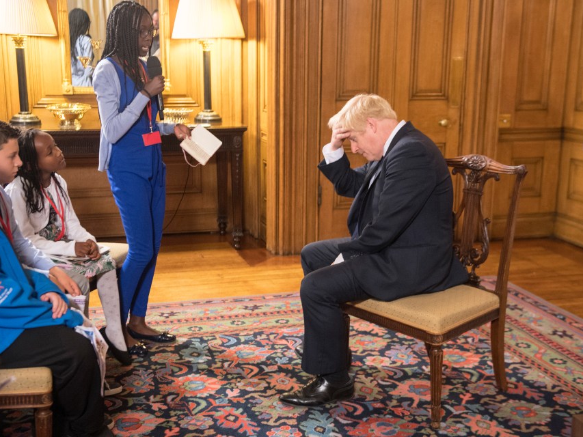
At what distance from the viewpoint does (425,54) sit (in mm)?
5151

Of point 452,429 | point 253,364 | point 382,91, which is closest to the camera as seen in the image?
point 452,429

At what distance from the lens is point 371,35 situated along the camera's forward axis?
5012mm

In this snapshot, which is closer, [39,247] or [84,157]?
[39,247]

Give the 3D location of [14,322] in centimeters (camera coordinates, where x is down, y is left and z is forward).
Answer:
(33, 87, 224)

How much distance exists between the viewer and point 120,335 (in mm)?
3187

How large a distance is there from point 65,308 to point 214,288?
2.09m

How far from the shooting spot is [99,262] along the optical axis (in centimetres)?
304

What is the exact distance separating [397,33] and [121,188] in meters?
2.66

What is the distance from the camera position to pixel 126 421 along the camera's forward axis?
2.75m

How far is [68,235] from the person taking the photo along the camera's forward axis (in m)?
3.14

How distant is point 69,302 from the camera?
252 centimetres

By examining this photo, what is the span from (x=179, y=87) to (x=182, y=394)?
122 inches

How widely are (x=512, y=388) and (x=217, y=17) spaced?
3320 mm

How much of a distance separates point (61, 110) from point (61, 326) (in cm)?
301

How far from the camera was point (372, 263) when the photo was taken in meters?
2.81

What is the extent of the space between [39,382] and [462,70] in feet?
13.1

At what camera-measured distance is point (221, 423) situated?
2.74 metres

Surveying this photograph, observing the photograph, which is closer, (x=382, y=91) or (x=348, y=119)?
(x=348, y=119)

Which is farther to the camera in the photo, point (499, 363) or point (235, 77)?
point (235, 77)

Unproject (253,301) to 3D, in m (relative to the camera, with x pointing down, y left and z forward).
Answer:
(0.49, 0.22, 4.15)

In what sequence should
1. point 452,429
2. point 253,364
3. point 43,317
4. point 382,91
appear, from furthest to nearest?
point 382,91
point 253,364
point 452,429
point 43,317

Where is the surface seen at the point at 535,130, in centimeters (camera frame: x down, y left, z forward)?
(-70, -194, 561)
